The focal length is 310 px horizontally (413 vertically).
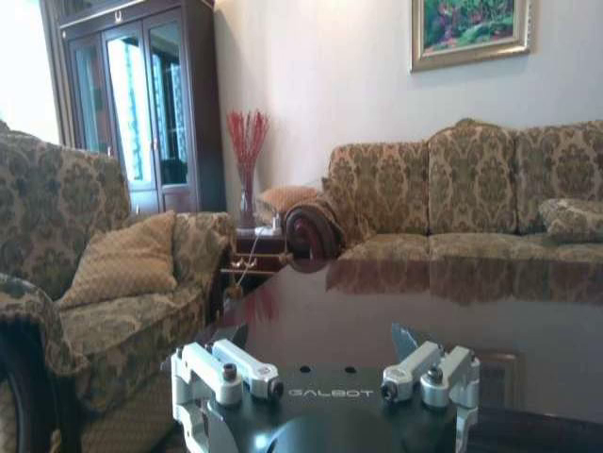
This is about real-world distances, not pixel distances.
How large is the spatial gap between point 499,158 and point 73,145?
3.87m

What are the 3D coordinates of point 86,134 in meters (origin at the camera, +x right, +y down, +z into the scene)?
(-2.274, -0.738, 3.176)

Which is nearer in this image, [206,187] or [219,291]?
[219,291]

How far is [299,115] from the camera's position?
281.0 centimetres

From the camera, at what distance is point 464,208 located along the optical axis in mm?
2094

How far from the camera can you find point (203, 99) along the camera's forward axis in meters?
2.83

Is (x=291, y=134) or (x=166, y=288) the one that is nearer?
(x=166, y=288)

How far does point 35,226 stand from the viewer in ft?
4.32

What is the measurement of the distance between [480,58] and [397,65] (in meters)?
0.61

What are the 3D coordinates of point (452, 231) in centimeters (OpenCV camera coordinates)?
(102.3, 1.3, 210.9)

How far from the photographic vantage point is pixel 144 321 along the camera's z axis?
1.07 m

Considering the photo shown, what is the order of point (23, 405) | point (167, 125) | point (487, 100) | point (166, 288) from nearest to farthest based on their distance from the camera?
point (23, 405) < point (166, 288) < point (487, 100) < point (167, 125)

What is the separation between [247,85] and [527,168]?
2350mm

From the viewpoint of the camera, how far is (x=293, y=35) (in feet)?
9.03

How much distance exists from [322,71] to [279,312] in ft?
7.29

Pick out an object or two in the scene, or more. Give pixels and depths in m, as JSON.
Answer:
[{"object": "tabletop", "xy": [425, 321], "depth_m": 0.758}]

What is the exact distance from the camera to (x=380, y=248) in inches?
70.96

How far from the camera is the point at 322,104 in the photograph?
2.73 m
